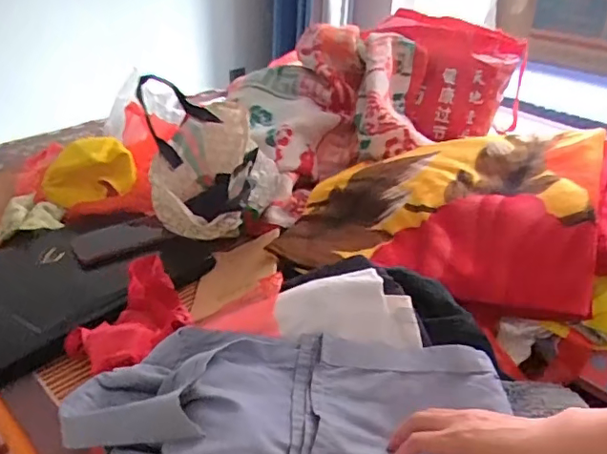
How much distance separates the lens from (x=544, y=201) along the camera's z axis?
0.700 meters

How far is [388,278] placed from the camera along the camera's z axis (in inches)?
24.52

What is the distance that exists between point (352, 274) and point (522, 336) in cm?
26.4

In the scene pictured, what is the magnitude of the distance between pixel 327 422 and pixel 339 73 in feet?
2.768

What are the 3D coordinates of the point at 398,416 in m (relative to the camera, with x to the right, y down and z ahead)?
(0.094, 0.188, 0.527)

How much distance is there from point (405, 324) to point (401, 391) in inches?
3.08

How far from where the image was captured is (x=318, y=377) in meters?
0.535

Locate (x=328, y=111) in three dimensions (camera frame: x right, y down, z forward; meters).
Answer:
(0.056, -0.255, 1.171)

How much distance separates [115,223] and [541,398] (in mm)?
734

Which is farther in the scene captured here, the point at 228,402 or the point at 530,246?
the point at 530,246

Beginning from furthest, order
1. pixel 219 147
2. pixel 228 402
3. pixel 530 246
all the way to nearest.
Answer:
pixel 219 147 > pixel 530 246 > pixel 228 402

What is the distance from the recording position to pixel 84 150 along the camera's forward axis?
3.190ft

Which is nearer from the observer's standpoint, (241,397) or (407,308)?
(241,397)

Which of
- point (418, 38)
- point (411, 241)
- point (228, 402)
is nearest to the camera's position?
point (228, 402)

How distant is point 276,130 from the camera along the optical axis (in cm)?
107.6

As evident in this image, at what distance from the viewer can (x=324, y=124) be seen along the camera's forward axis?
3.801ft

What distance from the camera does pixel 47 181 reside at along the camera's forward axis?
0.968m

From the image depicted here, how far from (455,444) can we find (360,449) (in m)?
0.091

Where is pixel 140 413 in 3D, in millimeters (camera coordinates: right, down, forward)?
(-135, 155, 442)

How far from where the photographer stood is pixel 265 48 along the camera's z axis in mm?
2585

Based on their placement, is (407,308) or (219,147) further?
(219,147)

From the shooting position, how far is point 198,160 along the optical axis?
93.5 cm

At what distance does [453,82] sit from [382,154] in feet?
0.898
